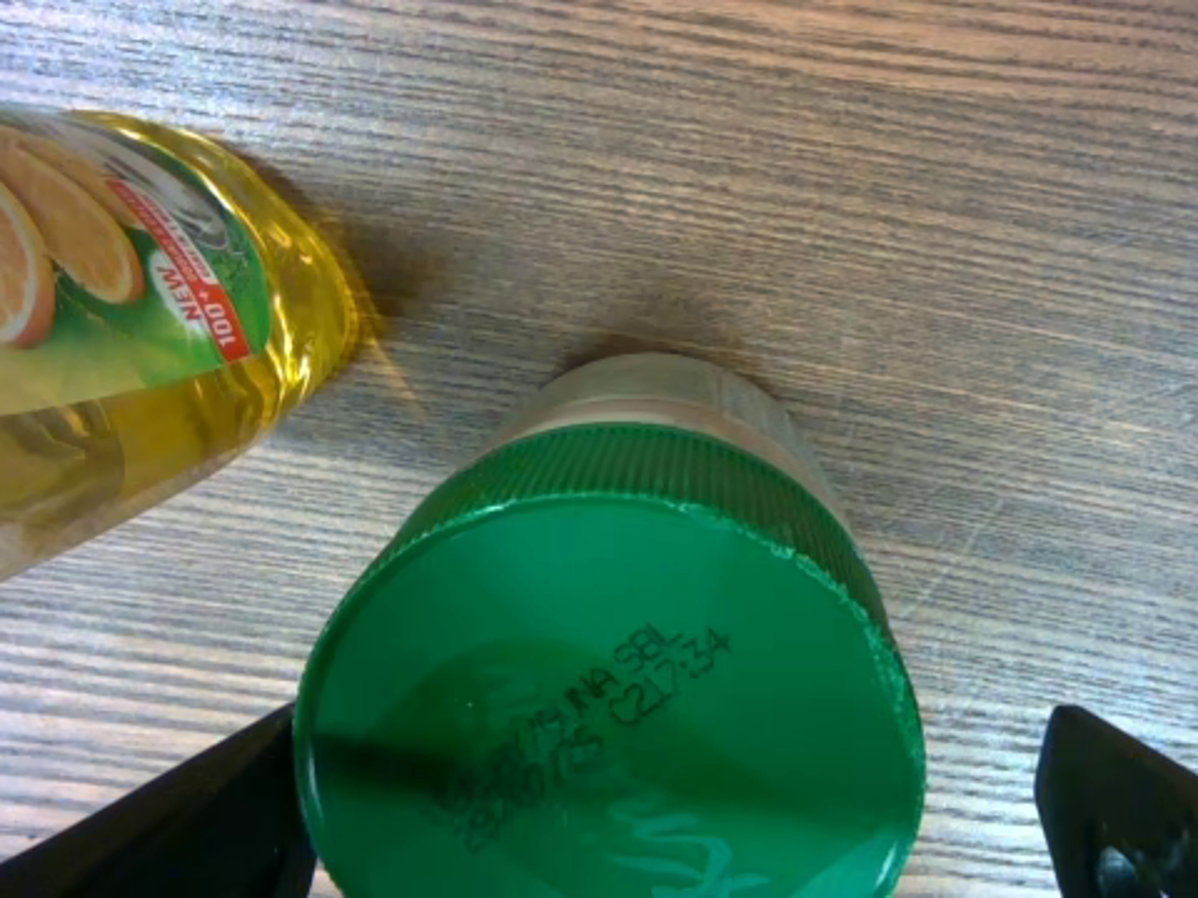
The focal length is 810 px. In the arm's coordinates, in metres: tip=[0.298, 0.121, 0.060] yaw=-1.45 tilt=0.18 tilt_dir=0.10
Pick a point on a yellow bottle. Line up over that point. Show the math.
Yellow bottle: at (126, 295)
Going straight down, the gripper lands at: (684, 744)
Gap right in the image ≈ -0.069 m
Gap up in the image ≈ 0.050 m
Image right, in the arm's axes = (cos(yaw), sin(yaw)) = (cos(-1.45), sin(-1.45)) = (0.121, -0.993)
Image up, in the arm's axes = (-sin(yaw), cos(yaw)) = (0.993, 0.121)
Move = gap right · image right + gap up · image up = -0.069 · (0.121, -0.993) + 0.050 · (0.993, 0.121) = (0.041, 0.075) m
Goal = tip + move = (0.298, 0.121) + (0.041, 0.075) = (0.339, 0.196) m
Length of the move = √(0.041² + 0.075²) = 0.085 m
Already lined up (within 0.02 m)? 0.085 ≥ 0.02, so no
